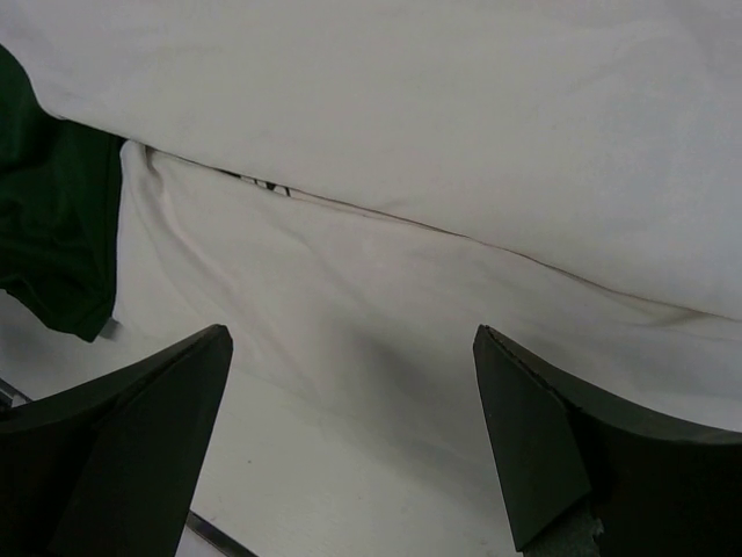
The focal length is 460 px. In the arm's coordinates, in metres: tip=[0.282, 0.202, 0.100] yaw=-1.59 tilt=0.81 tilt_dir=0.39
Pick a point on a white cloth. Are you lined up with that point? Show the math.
White cloth: at (565, 132)
Going straight down, the gripper lands at: (425, 294)
Gap right in the image ≈ 0.060 m
Gap up in the image ≈ 0.073 m
Image right, in the arm's axes = (cos(yaw), sin(yaw)) = (cos(-1.59), sin(-1.59)) = (-0.019, -1.000)
Image up, in the arm's axes = (-sin(yaw), cos(yaw)) = (1.000, -0.019)
Move = gap right × image right + gap up × image up = 0.060 × (-0.019, -1.000) + 0.073 × (1.000, -0.019) = (0.072, -0.061) m
Target = tip + move = (0.282, 0.202) + (0.072, -0.061) = (0.354, 0.141) m
Distance to move = √(0.072² + (-0.061)²) = 0.094 m
Lined up (within 0.02 m)? 0.094 ≥ 0.02, so no
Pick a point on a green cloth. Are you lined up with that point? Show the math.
Green cloth: at (60, 167)
Going straight down, the gripper lands at: (425, 294)
Gap right in the image ≈ -0.236 m
Gap up in the image ≈ 0.067 m
Image right, in the arm's axes = (cos(yaw), sin(yaw)) = (cos(-1.59), sin(-1.59)) = (-0.019, -1.000)
Image up, in the arm's axes = (-sin(yaw), cos(yaw)) = (1.000, -0.019)
Move = gap right × image right + gap up × image up = -0.236 × (-0.019, -1.000) + 0.067 × (1.000, -0.019) = (0.071, 0.235) m
Target = tip + move = (0.282, 0.202) + (0.071, 0.235) = (0.353, 0.437) m
Distance to move = √(0.071² + 0.235²) = 0.245 m
Lined up (within 0.02 m)? 0.245 ≥ 0.02, so no
